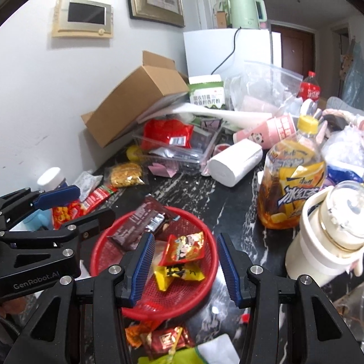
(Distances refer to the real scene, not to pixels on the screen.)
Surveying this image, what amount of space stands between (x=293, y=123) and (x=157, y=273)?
444 mm

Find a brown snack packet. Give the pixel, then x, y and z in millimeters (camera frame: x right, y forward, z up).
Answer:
(136, 223), at (-65, 233, -59)

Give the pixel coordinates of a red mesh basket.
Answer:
(99, 246)

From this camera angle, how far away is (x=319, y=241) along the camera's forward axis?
12.8 centimetres

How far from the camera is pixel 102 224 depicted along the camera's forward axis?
135mm

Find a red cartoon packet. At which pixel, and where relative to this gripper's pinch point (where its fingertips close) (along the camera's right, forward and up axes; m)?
(186, 246), offset (0.002, 0.087, -0.041)

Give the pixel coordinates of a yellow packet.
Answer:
(175,274)

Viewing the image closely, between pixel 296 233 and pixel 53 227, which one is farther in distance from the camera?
pixel 53 227

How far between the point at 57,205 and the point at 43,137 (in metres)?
0.32

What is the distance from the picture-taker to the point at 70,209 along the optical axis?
0.36m

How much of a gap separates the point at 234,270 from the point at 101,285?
62mm

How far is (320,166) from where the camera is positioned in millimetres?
179

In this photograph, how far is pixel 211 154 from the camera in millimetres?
436

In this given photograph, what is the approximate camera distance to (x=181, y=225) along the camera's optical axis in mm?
262

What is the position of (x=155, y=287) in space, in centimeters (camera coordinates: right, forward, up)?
(-4.1, 22.0, -15.7)

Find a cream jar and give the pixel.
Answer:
(332, 241)

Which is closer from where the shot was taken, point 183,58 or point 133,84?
point 133,84

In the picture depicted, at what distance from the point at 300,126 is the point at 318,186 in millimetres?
92

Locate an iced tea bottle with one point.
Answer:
(290,179)

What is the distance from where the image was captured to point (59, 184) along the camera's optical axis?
345 mm

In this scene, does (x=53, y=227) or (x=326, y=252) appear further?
(x=53, y=227)

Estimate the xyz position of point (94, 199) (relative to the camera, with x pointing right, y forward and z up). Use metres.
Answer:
(-0.215, 0.386, -0.041)

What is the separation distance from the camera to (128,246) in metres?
0.21
